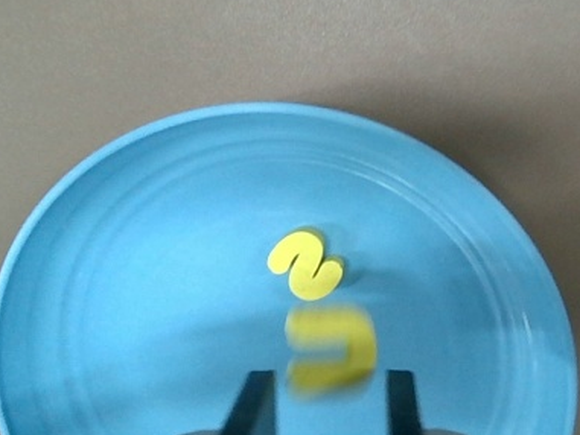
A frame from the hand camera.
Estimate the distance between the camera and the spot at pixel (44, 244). 20.8 cm
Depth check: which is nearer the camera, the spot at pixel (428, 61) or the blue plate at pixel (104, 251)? the spot at pixel (428, 61)
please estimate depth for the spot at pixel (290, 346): 21.8 cm
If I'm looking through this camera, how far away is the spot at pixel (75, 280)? 22.0 cm
